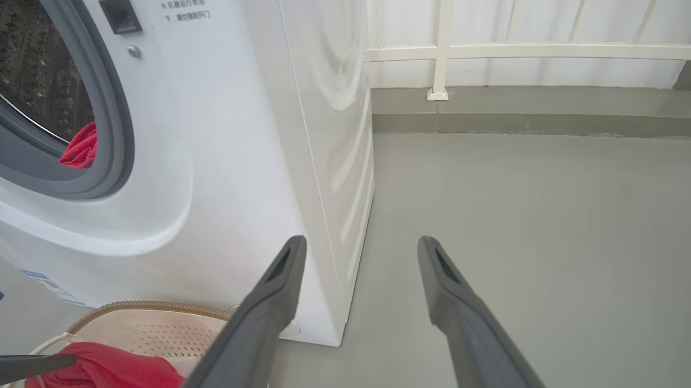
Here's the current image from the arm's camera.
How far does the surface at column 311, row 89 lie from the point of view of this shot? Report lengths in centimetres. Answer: 25.9 cm.
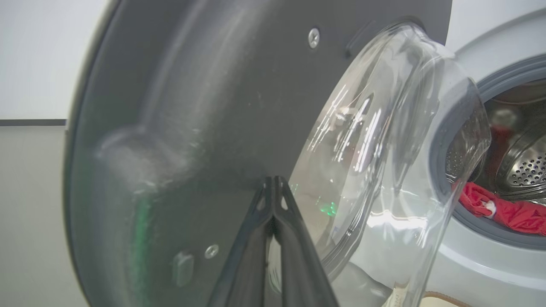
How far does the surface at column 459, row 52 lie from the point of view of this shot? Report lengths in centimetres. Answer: 32.1 cm.
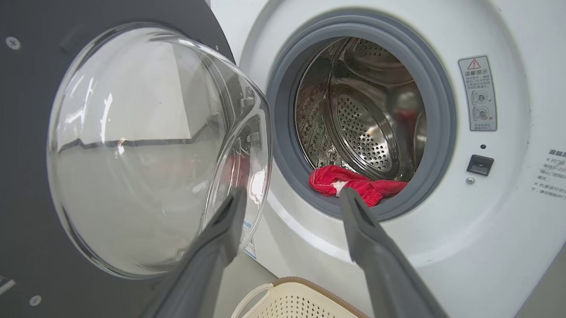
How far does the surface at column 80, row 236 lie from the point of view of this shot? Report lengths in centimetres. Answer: 18.5 cm.
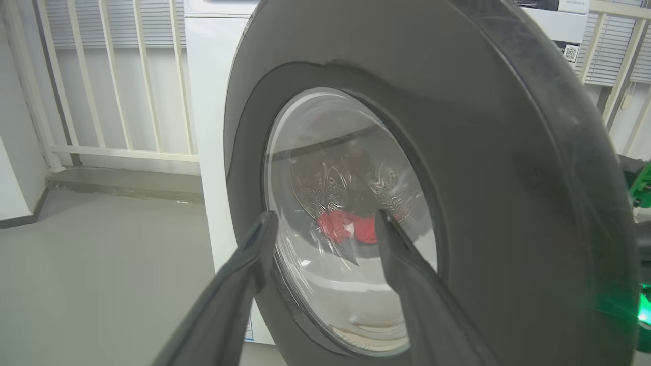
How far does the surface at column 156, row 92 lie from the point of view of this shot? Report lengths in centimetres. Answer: 124.9 cm.
